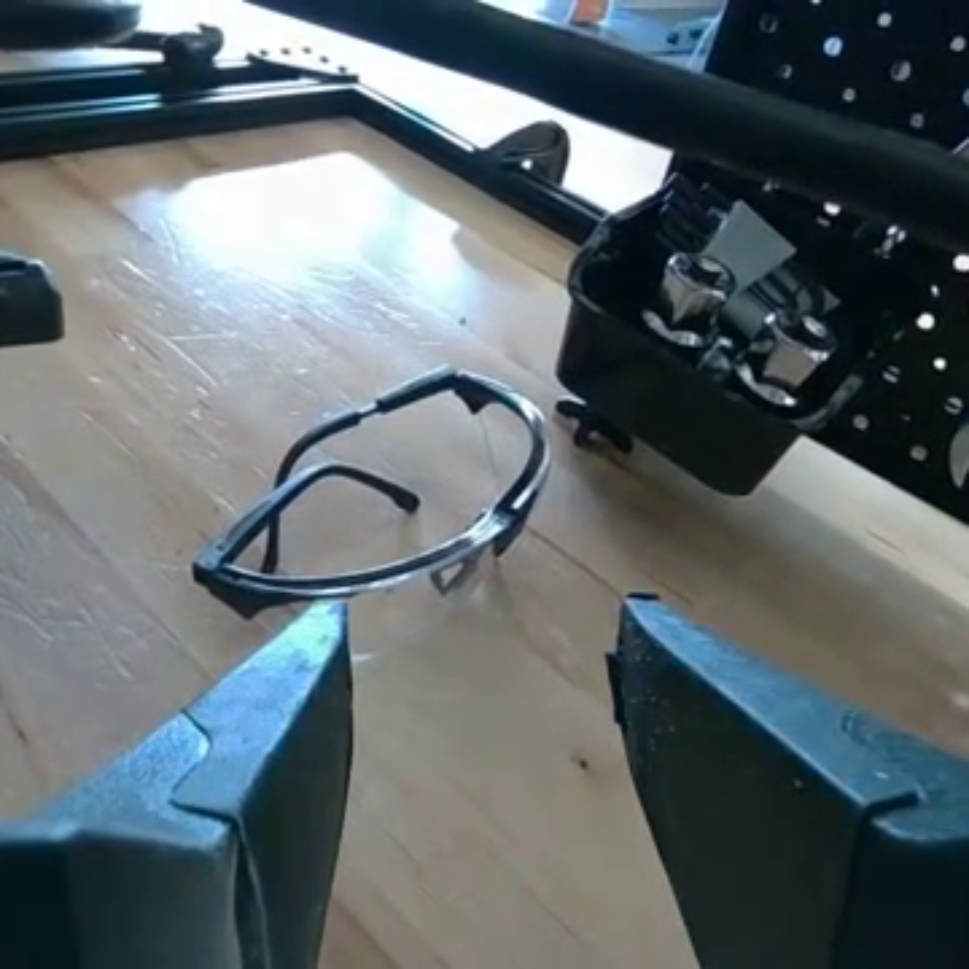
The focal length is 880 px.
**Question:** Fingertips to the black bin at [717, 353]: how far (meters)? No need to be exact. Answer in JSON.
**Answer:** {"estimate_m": 0.20}

